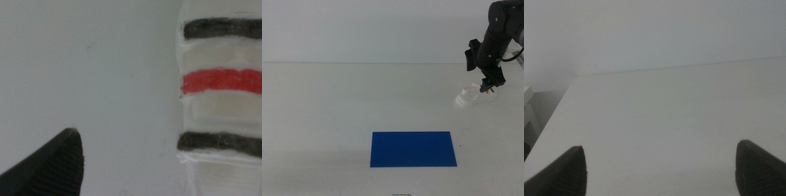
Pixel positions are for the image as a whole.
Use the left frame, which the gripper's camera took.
Prompt: fingertips to the shoe @ 234,73, forward component along the gripper's axis only? [centimetres] Just the number.
Response: 1.3

Prompt: I need to line up with the shoe @ 234,73. How far sideways? [centimetres]
Response: right by 2.1

